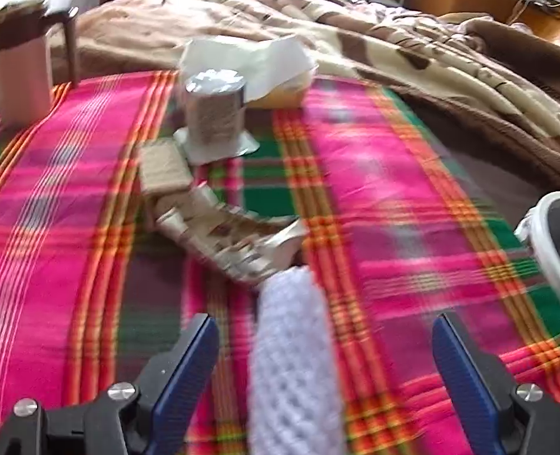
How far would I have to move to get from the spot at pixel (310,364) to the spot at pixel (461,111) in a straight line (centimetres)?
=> 52.0 centimetres or so.
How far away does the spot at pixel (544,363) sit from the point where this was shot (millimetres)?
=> 170 millimetres.
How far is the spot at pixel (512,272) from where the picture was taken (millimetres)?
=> It's 230 millimetres away.
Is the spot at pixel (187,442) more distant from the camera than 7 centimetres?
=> yes
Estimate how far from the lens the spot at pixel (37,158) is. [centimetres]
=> Roughly 27.7 centimetres.
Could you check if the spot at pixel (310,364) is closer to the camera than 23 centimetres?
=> yes
